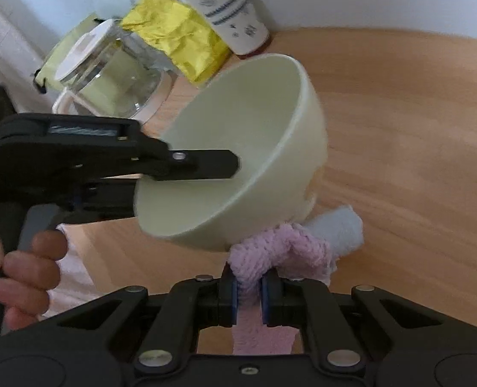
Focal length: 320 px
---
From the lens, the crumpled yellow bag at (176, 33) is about 18.0 inches away.
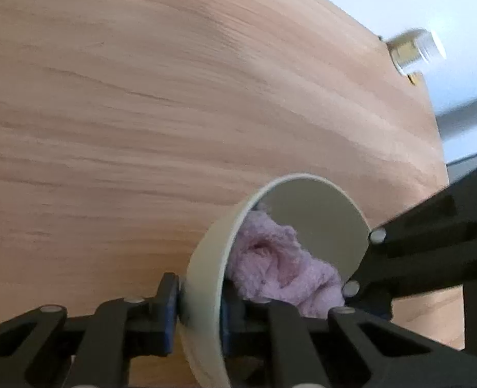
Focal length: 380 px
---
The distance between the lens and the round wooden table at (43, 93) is 7.5 inches.
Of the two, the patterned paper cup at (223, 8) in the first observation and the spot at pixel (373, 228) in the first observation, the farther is the patterned paper cup at (223, 8) in the first observation.
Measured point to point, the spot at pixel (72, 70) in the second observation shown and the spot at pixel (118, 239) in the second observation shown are 3.9 inches apart.
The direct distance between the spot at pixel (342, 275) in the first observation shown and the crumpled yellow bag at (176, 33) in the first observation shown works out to 16.9 inches.
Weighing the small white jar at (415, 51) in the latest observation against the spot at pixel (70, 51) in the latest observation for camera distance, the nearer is the spot at pixel (70, 51) in the latest observation.
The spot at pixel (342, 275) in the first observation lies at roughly 9.5 inches from the camera.
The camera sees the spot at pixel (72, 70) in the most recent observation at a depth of 8.0 inches.
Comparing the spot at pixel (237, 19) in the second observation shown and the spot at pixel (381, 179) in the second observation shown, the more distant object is the spot at pixel (381, 179) in the second observation shown.
